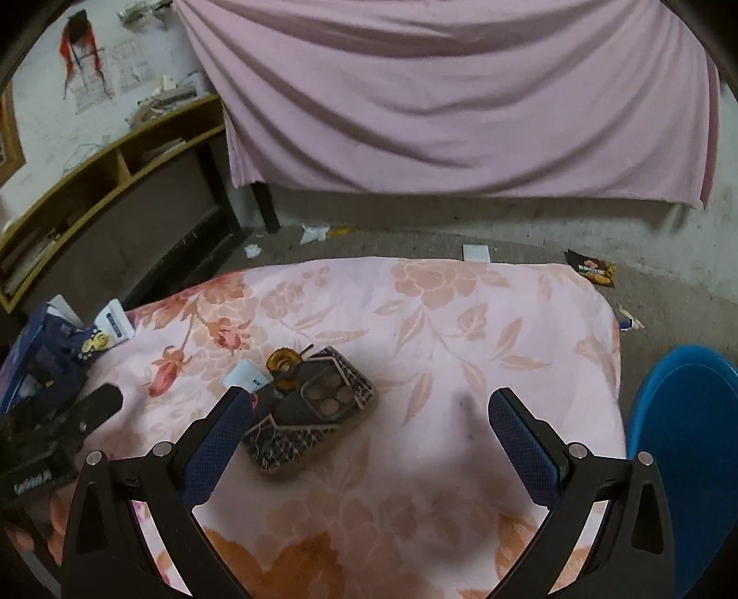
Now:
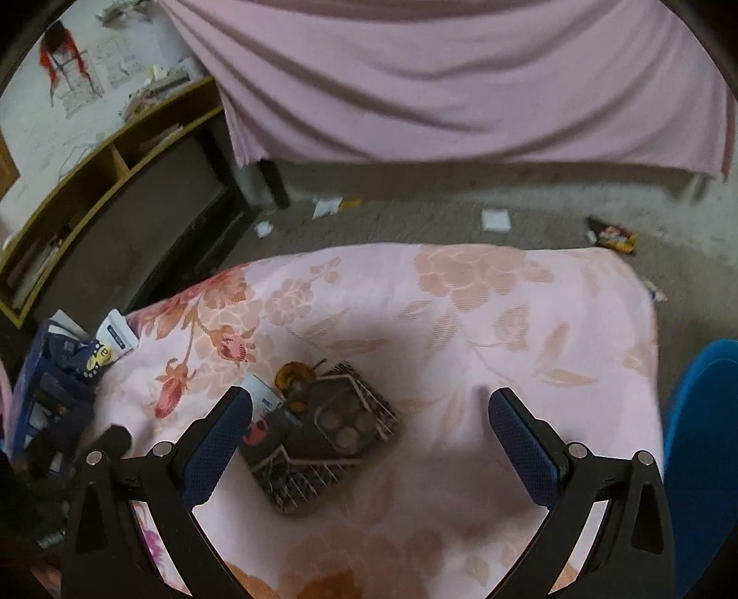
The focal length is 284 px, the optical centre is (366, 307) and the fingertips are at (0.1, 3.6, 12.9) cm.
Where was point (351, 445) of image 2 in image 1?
[332, 413]
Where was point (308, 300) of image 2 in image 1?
[300, 298]
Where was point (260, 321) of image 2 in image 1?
[256, 315]
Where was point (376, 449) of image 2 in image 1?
[353, 416]
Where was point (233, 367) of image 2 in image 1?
[228, 354]
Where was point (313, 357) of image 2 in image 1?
[301, 344]
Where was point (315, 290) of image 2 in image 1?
[306, 290]
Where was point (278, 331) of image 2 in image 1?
[272, 323]
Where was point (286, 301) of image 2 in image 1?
[280, 299]
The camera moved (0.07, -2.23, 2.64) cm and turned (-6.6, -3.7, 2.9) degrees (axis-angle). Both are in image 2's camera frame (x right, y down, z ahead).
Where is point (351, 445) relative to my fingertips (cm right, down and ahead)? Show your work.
Match in image 1: (332, 413)
Lens distortion: too large to triangulate
Estimated depth ≈ 11.2 cm
Right of the camera ≈ -0.6 cm
Down from the camera ≈ 6.0 cm
From the fingertips = (right, down, depth) - fingertips = (-0.6, 6.0, 11.2) - (0.1, 3.6, 12.9) = (-0.7, 2.4, -1.7) cm
If I closed now, would that point be between the fingertips? no
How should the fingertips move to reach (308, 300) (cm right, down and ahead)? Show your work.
Match in image 1: (300, 298)
Lens distortion: small
Without the rotation = (300, 298) rotated by (6.6, 3.7, -2.9) degrees = (317, 268)
Disparity in y = 268 - 300 = -32 px
Pixels from centre = 268 - 307 = -39 px
Depth = (focal length * move down - pixels from centre * move ahead) / disparity = (284 * (-2.23) - (-39) * 2.64) / (-32) = (-633.32 - (-102.96)) / (-32) = -530.36 / (-32) = 16.6 cm
Right of the camera = (x - centre x) * depth / focal length = (308 - 366) * 16.6 / 284 = -3.4 cm
Down from the camera = (y - centre y) * depth / focal length = (300 - 307) * 16.6 / 284 = -0.4 cm
From the fingertips = (right, down, depth) - fingertips = (-3.4, -0.4, 16.6) - (0.1, 3.6, 12.9) = (-3.5, -4.0, 3.7) cm
If I closed now, would that point be between the fingertips? no
